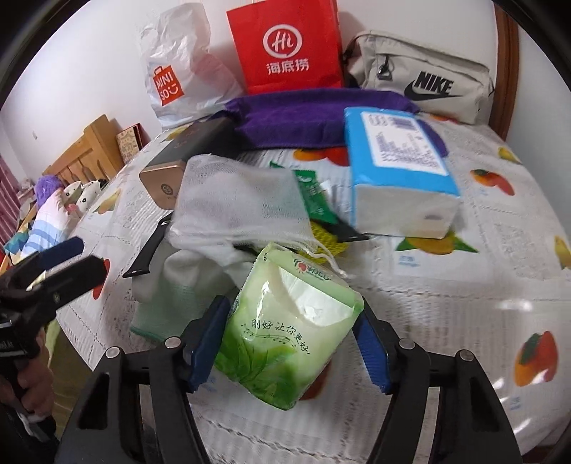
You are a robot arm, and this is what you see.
which one is more distant the point at (339, 168) or the point at (334, 115)
Answer: point at (334, 115)
What's the length of the vector from the point at (108, 167) to the point at (334, 115) (m)? Just the number.
Answer: 0.992
Which one's nearer, the point at (220, 125) or the point at (108, 167)?
Answer: point at (220, 125)
How far away does the point at (438, 260) sit from the point where this was shot (m)? Just the number.
Answer: 0.153
Depth order question: does the point at (307, 161) come after the point at (405, 179) going away from the camera?
Answer: yep
How far is it from the point at (307, 161) over to the point at (438, 260) (m)? Just the number.
Answer: 0.190
